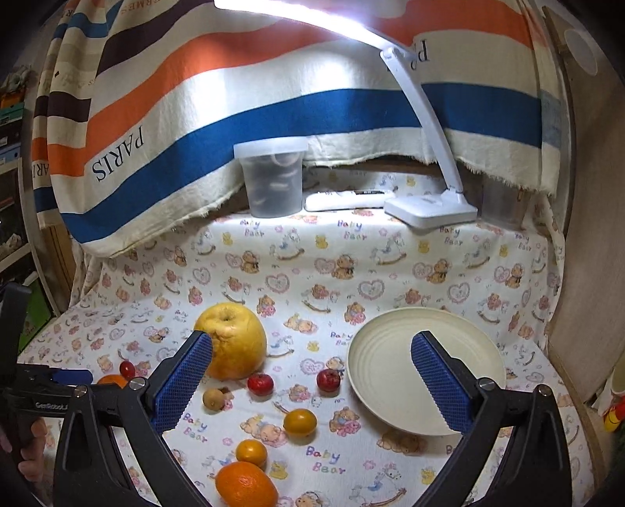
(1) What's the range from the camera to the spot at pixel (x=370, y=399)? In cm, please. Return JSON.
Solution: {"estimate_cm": 20.6}
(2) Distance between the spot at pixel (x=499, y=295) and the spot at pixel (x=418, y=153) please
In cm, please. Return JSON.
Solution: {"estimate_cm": 24.8}
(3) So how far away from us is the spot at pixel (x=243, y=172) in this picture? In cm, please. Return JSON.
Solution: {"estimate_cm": 30.6}
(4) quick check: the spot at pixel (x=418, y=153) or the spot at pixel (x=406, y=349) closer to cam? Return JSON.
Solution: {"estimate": "spot at pixel (x=406, y=349)"}
